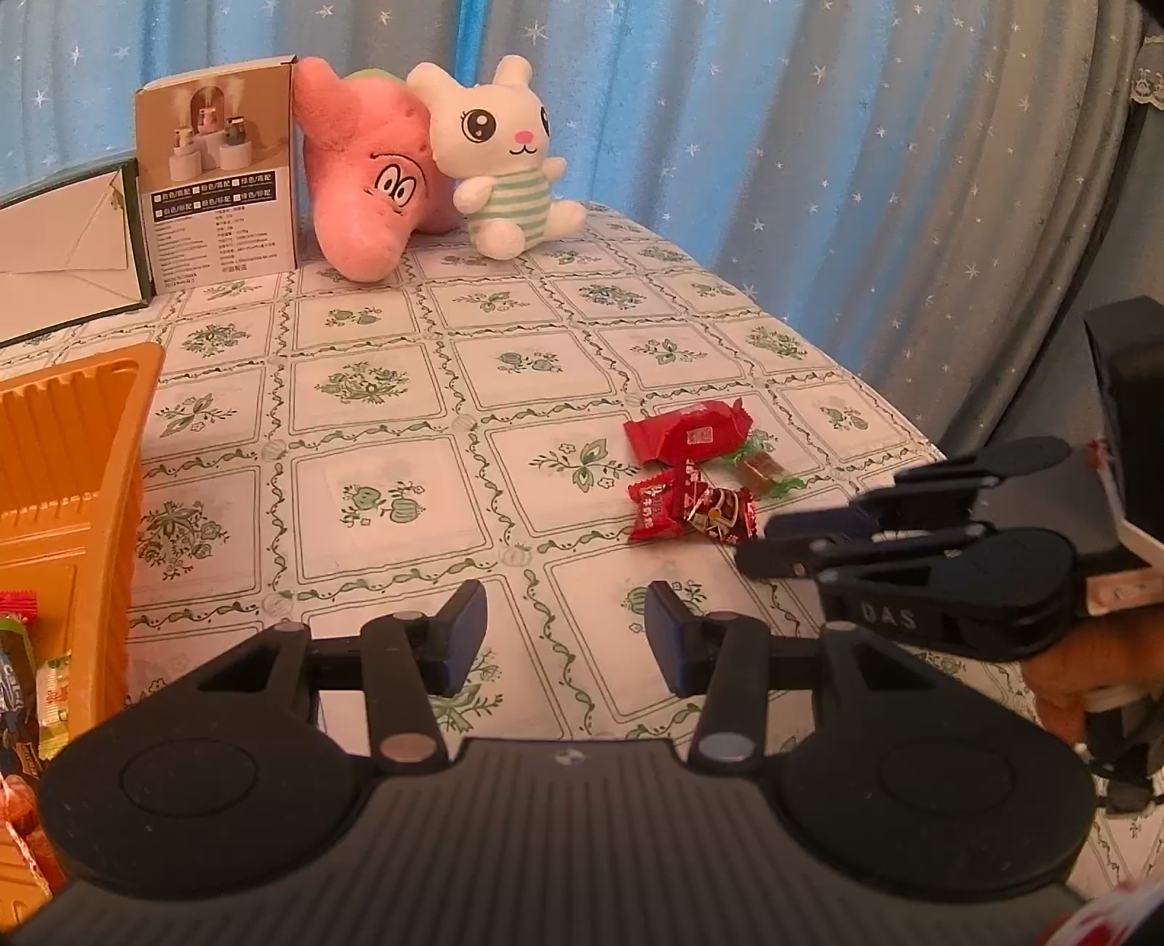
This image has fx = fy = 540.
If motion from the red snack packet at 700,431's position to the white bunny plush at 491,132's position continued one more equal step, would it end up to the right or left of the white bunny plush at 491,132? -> Left
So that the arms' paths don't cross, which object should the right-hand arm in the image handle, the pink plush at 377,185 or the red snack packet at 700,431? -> The red snack packet
